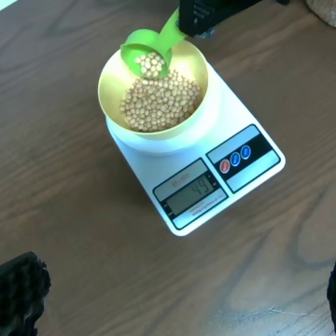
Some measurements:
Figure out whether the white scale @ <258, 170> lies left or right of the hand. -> right
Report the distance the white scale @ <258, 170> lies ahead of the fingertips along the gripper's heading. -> 234mm
